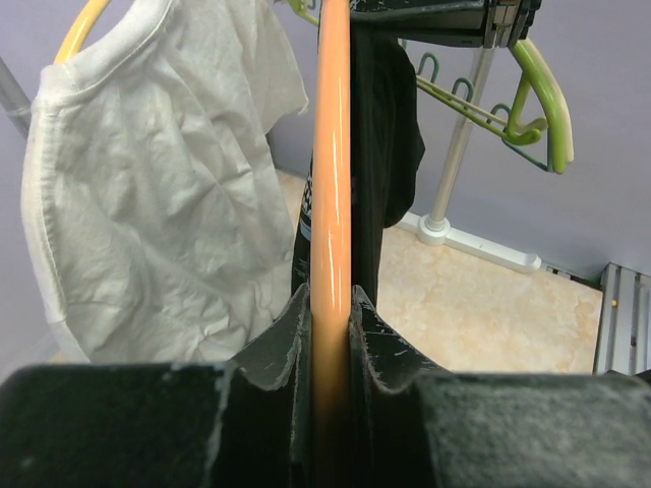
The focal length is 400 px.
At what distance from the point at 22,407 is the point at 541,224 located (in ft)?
2.497

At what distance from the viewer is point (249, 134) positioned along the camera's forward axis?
0.474m

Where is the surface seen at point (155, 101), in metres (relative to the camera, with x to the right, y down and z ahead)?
(-0.148, -0.121, 0.333)

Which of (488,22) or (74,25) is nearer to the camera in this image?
(488,22)

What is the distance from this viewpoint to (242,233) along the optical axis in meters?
0.489

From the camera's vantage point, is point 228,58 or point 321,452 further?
point 228,58

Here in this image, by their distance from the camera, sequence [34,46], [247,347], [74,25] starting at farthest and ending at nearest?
[34,46]
[74,25]
[247,347]

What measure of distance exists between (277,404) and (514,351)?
0.618 meters

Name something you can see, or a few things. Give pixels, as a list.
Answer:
- black t-shirt [387, 133]

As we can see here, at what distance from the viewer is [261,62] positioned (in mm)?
505

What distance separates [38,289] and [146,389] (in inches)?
26.79

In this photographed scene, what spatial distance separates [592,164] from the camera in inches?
22.79

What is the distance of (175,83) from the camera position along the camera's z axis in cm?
34.8

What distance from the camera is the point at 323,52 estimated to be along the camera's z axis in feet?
0.469

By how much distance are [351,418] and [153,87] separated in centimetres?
32.6

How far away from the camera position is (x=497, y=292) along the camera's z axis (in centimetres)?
65.2

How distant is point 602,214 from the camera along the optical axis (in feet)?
2.055

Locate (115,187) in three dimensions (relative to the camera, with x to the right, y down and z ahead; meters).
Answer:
(-0.163, -0.043, 0.299)
